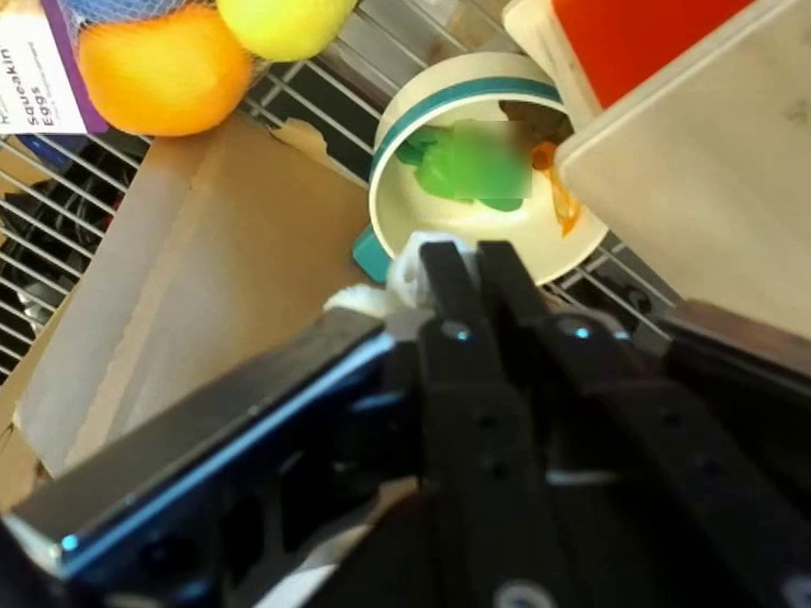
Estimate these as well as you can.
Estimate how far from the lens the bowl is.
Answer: Approx. 15.4 inches.
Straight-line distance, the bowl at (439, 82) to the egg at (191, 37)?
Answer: Approx. 4.7 inches.
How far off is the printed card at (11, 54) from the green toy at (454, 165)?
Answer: Approx. 9.5 inches.
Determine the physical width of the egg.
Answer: Approx. 3.3 inches.
